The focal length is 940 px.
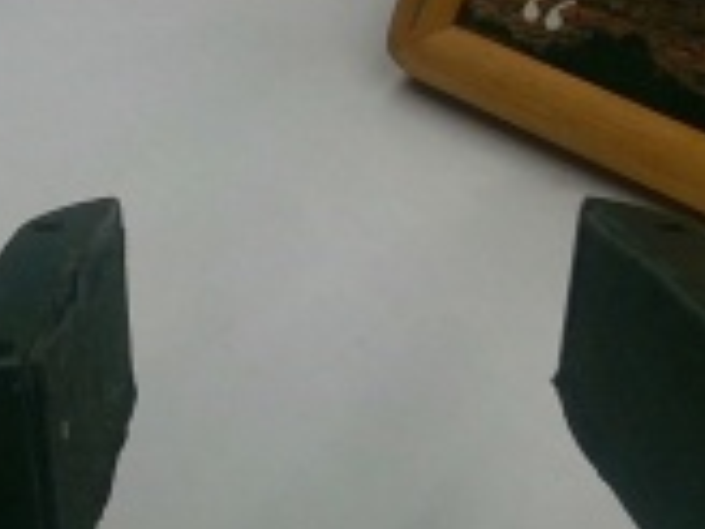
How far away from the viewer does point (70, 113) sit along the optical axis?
217mm

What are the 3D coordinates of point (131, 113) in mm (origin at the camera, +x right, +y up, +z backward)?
(-53, 35, -219)

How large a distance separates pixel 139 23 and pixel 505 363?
13.4cm

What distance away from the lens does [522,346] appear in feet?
0.603

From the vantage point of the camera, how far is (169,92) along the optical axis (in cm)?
22.6

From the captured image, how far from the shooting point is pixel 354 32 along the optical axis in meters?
0.250

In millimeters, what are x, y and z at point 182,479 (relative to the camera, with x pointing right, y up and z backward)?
(-29, -37, -156)

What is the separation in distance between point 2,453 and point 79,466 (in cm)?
1.1

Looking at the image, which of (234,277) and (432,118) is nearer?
(234,277)

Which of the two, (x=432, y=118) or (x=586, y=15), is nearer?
(x=586, y=15)

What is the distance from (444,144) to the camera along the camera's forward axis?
223mm

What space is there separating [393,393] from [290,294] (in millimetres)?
30

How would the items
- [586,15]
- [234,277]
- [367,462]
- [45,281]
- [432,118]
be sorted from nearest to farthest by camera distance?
[45,281] < [367,462] < [234,277] < [586,15] < [432,118]

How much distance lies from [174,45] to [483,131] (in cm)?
8.1

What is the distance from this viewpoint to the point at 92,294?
0.307 feet

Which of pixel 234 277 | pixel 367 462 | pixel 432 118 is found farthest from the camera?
pixel 432 118

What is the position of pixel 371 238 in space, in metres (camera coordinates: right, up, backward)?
(0.004, 0.005, -0.200)

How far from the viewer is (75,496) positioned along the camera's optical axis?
85mm

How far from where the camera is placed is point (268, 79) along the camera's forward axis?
0.764ft

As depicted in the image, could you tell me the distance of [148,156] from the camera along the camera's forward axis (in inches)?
8.27

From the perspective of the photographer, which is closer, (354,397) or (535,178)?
(354,397)

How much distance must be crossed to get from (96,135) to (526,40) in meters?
0.100

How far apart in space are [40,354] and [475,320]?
0.399 feet
